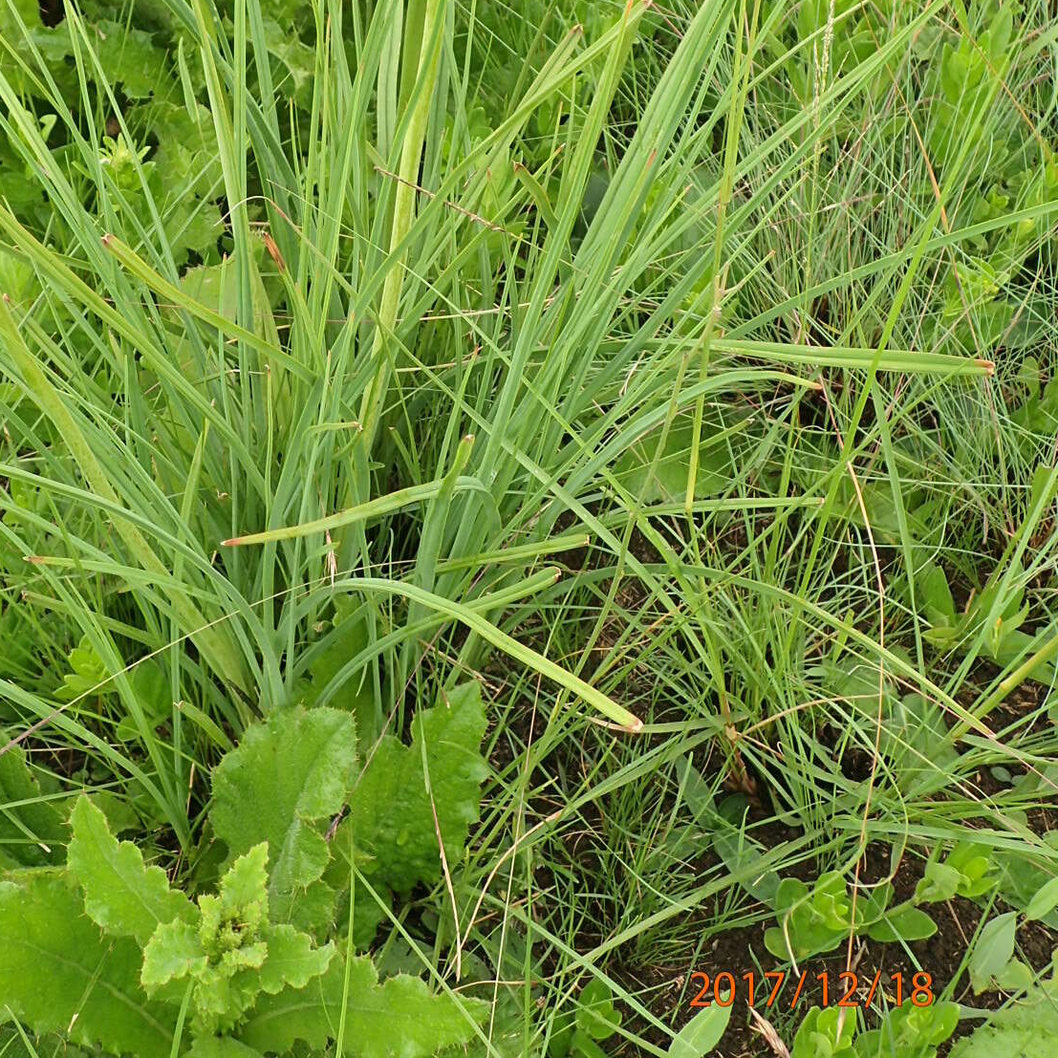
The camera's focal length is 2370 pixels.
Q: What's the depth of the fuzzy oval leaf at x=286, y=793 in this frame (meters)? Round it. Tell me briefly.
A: From the lens, the fuzzy oval leaf at x=286, y=793 is about 1.03m away.
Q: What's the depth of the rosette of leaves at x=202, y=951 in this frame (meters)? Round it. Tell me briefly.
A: From the lens, the rosette of leaves at x=202, y=951 is about 0.97m away.
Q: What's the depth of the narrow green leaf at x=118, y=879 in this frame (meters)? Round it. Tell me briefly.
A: From the lens, the narrow green leaf at x=118, y=879 is about 0.98m away.
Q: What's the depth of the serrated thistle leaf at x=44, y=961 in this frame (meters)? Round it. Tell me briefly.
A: From the lens, the serrated thistle leaf at x=44, y=961 is about 0.99m away.
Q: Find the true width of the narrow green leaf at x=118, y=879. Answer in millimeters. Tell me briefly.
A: The narrow green leaf at x=118, y=879 has a width of 31mm.
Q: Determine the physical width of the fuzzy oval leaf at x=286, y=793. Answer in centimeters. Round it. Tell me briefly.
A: The breadth of the fuzzy oval leaf at x=286, y=793 is about 6cm.
